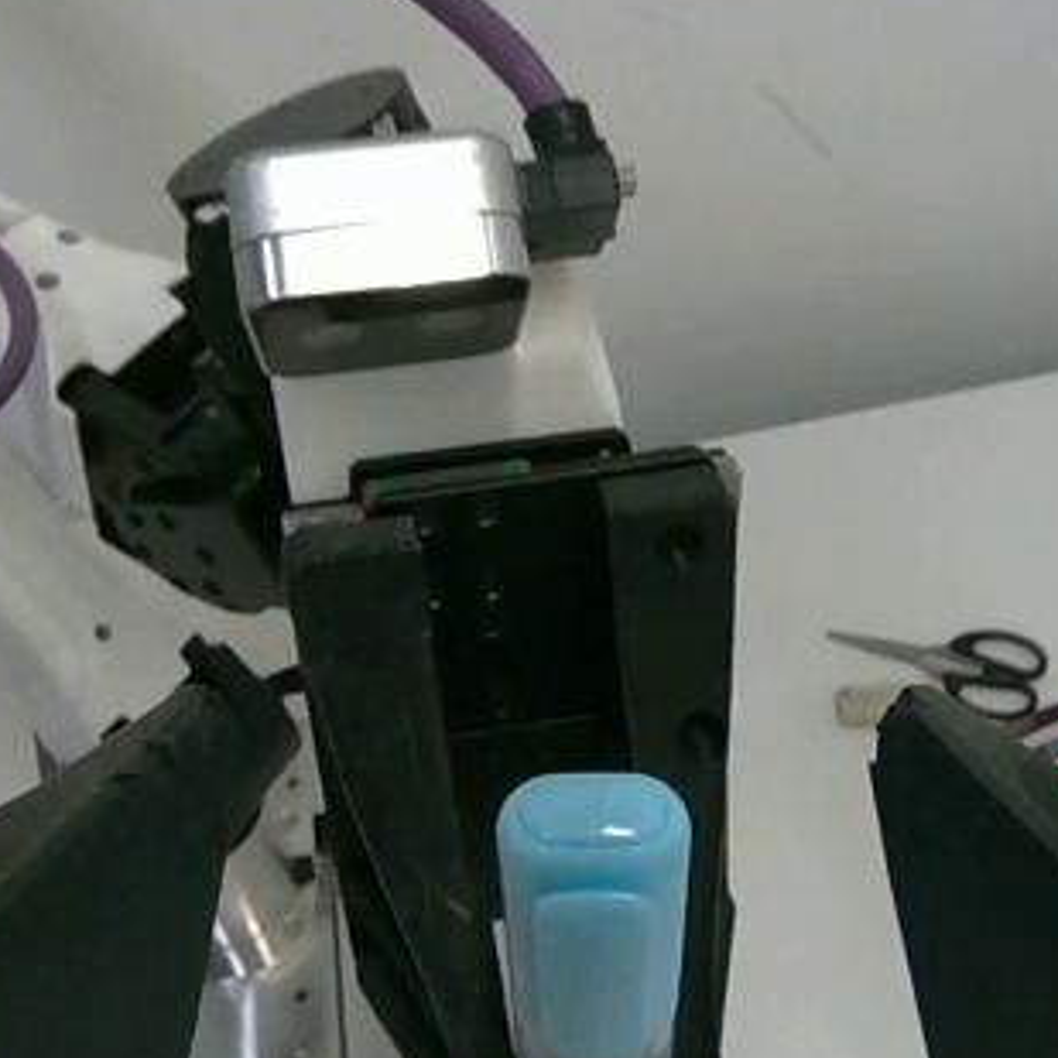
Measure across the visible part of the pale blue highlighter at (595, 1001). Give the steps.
Actual size ≈ 2.2 cm
Edges: (511, 1001), (676, 1001)
Size in the image = 676 - 511 = 165 px
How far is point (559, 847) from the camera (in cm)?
15.7
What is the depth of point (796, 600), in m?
0.76
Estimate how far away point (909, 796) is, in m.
0.14
